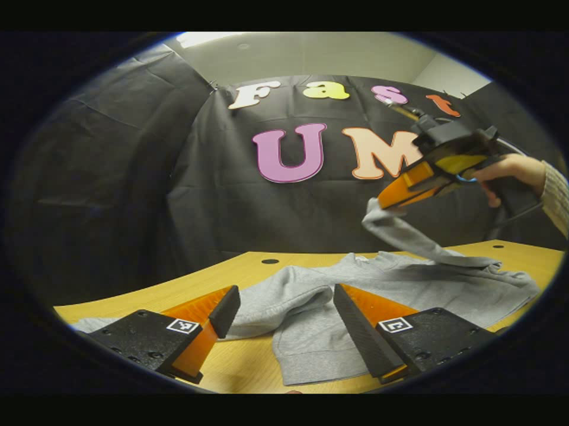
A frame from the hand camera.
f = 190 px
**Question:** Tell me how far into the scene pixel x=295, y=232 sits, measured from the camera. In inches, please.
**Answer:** 29.4

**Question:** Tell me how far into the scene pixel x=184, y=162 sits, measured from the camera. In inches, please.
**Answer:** 33.9

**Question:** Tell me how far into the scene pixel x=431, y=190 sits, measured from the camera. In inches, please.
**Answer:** 8.5

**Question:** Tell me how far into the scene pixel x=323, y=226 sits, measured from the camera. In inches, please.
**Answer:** 28.3

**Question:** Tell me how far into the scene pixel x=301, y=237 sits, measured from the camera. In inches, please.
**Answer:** 29.1

